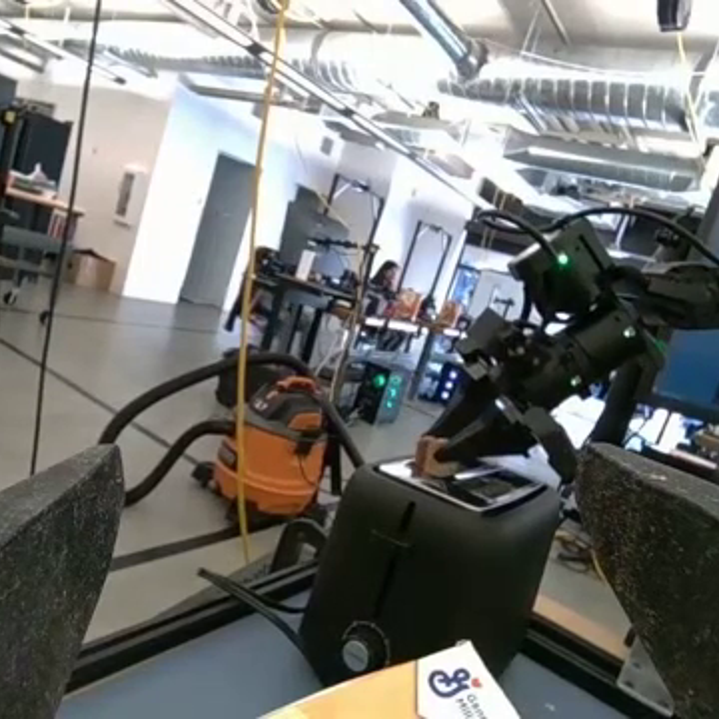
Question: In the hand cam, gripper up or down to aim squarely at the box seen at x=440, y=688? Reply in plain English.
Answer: Needs to go down.

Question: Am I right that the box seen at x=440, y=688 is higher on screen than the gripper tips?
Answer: No.

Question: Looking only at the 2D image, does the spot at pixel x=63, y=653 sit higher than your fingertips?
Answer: No.

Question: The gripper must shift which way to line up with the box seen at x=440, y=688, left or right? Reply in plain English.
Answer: Confirmed: right.

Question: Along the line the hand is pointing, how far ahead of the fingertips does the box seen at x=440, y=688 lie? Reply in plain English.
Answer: Close to 10.8 centimeters.

